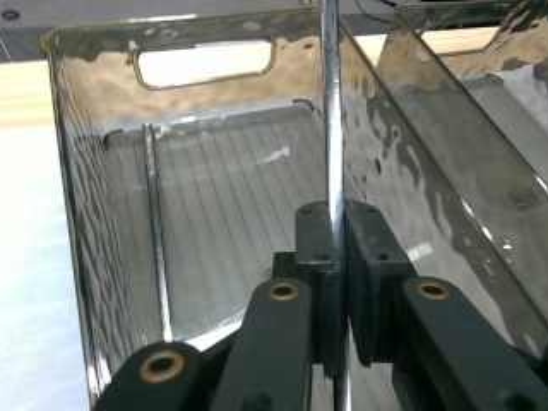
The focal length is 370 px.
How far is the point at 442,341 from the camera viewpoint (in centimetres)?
5.5

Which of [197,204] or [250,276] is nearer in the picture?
[250,276]

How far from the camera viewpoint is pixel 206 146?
0.254m

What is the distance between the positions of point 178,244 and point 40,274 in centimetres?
6.8

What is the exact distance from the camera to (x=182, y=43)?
21.7 centimetres

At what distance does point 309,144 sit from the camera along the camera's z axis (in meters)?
0.263

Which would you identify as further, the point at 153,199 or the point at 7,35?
the point at 7,35

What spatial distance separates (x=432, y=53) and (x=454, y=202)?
4.20 inches

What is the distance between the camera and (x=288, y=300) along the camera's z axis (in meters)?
0.069

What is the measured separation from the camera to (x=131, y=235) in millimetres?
215

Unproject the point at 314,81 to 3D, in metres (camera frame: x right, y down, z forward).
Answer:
(0.030, -0.090, 0.269)

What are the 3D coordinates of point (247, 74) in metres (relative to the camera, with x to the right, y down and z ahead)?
(-0.017, -0.089, 0.254)

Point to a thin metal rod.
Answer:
(331, 110)

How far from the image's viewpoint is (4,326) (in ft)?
0.600

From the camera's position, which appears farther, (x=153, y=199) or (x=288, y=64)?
(x=288, y=64)

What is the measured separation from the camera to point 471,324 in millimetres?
58

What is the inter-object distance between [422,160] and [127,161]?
17.6 centimetres

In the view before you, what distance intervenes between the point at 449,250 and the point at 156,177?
0.571 ft
